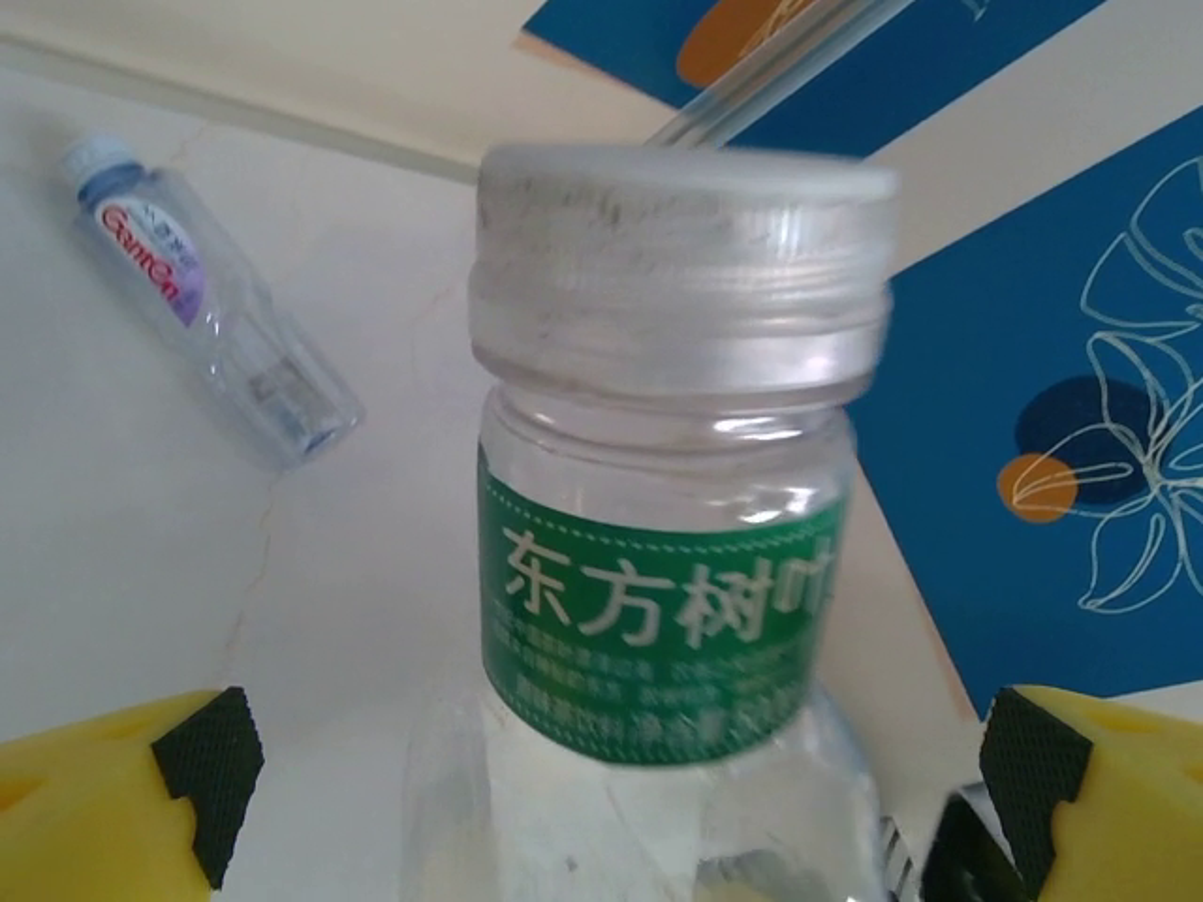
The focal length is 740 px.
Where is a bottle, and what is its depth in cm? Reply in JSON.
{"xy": [185, 273], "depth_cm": 34.2}
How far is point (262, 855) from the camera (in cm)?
31.2
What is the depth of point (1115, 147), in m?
0.588
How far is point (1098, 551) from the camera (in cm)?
62.2
